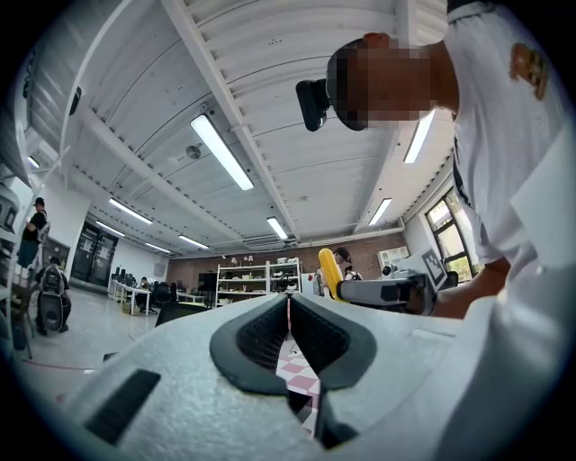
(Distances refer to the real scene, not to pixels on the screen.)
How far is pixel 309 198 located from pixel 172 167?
2835 mm

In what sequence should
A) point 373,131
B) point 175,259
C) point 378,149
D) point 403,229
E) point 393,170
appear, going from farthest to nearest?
point 175,259 → point 403,229 → point 393,170 → point 378,149 → point 373,131

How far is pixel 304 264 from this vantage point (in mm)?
4608

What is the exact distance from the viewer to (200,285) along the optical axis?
15.337 ft

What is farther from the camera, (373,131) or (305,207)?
(305,207)

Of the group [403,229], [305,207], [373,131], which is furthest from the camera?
[403,229]

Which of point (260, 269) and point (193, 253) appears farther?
point (193, 253)

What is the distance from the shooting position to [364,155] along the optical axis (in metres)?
2.010

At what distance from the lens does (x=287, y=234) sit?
14.816ft

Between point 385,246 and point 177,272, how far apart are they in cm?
854.0

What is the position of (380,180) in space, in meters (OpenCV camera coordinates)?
(1.774, -0.920, 2.276)

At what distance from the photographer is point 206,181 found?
7.621ft

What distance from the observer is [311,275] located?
4.196 metres

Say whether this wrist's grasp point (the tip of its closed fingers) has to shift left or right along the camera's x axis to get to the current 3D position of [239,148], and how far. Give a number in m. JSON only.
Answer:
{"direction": "left", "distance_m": 0.740}

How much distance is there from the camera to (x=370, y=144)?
1.811 metres

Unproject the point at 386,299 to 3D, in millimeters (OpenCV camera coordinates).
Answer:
(102, 75, 114)

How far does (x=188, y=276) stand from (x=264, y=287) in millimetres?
3406

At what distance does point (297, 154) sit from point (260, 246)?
3.524 metres

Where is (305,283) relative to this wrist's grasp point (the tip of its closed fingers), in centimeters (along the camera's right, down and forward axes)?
(52.7, 170.3, 401.7)

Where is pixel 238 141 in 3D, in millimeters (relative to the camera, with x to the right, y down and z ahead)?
(-732, -1248, 1716)

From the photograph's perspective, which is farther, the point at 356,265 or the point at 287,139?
the point at 356,265

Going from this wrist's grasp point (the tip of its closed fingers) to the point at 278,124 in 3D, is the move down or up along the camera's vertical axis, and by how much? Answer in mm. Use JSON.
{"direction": "up", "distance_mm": 1428}

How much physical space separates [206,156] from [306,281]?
412.4 cm

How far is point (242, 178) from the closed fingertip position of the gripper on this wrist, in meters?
2.065

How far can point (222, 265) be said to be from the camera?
4810 mm

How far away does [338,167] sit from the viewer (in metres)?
2.281

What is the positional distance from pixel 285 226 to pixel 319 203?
4.589 ft
